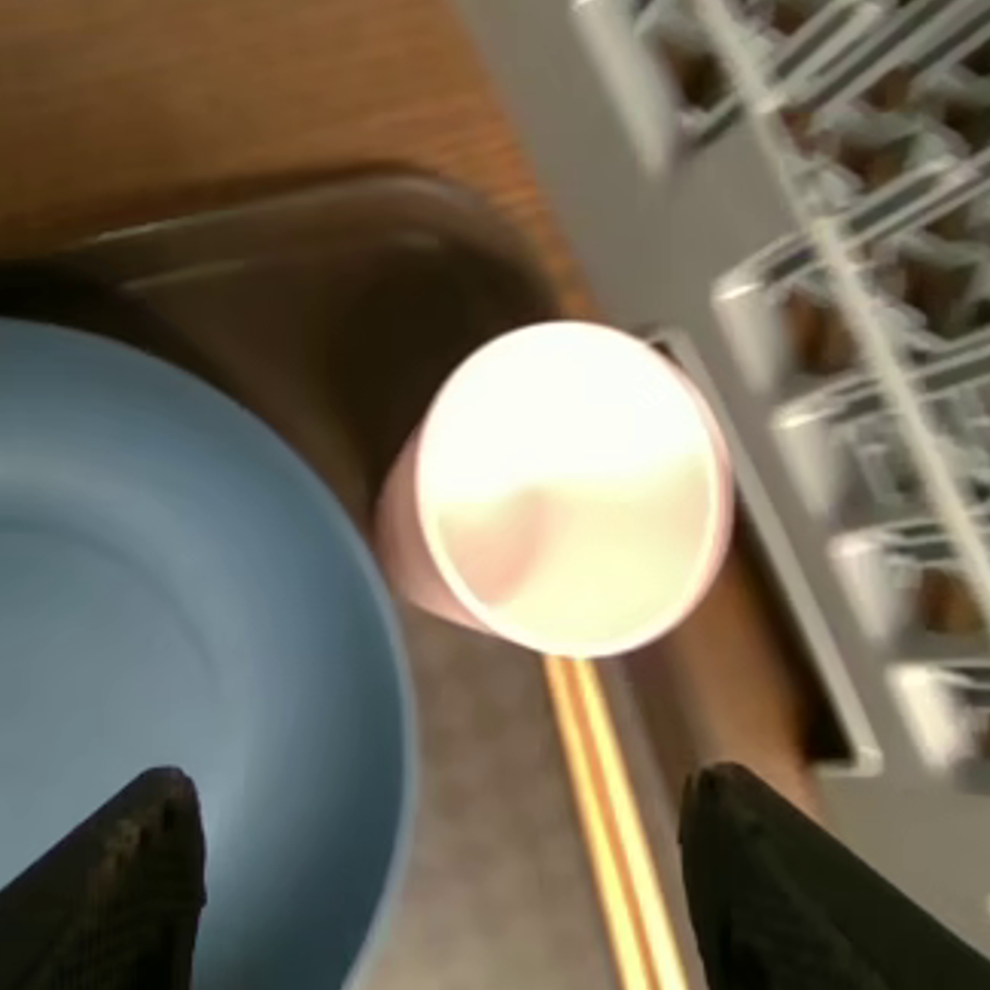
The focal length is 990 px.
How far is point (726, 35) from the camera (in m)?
0.25
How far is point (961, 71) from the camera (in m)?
0.38
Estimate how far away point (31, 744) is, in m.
0.26
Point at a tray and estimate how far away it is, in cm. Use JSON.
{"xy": [321, 293], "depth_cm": 30.5}
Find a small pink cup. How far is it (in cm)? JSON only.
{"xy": [555, 507], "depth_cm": 27.7}
